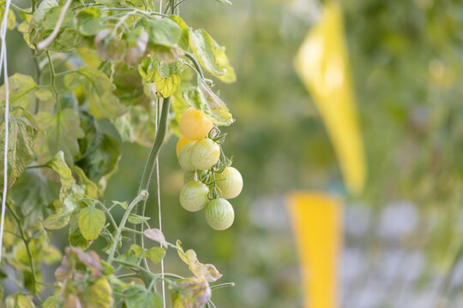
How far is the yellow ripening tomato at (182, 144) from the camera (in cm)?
114.5
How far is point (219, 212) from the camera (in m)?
1.068
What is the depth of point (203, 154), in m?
1.054
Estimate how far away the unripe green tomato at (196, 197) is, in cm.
107.4
